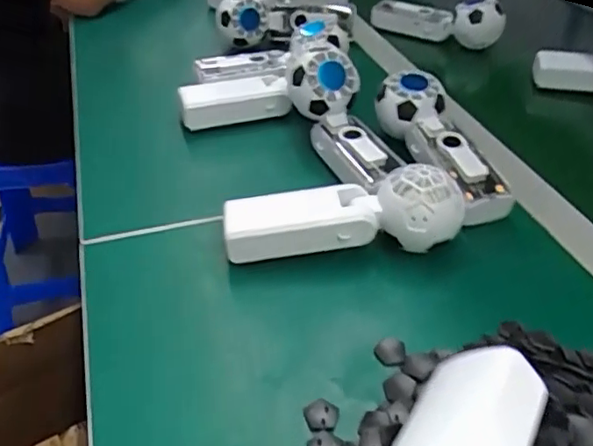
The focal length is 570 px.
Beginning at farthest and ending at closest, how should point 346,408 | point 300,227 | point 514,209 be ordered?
point 514,209, point 300,227, point 346,408

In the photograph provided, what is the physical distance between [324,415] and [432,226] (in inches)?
6.12

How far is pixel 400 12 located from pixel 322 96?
1.264 feet

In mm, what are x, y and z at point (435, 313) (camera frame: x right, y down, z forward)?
(99, 65, 405)

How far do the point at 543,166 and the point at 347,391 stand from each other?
1.765 ft

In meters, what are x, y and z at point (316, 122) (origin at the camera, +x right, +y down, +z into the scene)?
(0.018, -0.093, 0.526)

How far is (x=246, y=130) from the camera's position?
56.6 centimetres

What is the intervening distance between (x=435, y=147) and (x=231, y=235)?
213mm

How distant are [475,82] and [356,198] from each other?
0.48 meters

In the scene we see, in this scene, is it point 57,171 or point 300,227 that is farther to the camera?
point 57,171

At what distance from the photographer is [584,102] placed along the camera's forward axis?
67.1cm

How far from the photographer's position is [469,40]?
0.72 metres

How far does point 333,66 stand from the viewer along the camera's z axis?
1.666ft

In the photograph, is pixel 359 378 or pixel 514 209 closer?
pixel 359 378

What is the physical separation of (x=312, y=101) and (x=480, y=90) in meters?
0.41

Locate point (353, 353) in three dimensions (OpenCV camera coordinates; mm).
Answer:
(35, 80, 350)

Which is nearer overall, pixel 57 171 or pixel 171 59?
pixel 171 59

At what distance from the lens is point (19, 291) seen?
1.26 m

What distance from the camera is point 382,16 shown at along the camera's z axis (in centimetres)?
79.1

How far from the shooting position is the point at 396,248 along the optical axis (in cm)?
42.0

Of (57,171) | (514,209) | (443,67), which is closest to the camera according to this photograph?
(514,209)

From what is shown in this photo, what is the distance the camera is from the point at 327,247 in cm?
40.8

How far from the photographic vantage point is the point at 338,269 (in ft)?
1.34
